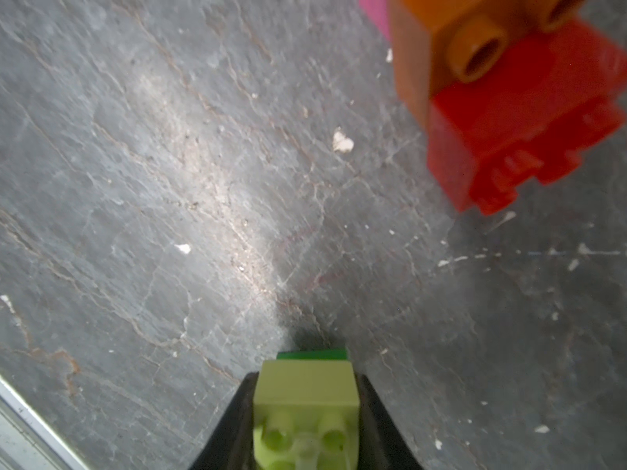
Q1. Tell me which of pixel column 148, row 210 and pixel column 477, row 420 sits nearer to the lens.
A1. pixel column 148, row 210

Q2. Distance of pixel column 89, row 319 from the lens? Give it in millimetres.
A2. 118

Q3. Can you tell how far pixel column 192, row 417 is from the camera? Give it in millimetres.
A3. 134

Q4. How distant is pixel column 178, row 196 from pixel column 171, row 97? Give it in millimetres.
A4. 31

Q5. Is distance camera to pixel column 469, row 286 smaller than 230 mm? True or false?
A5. True.

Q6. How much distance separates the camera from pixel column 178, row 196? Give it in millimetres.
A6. 98

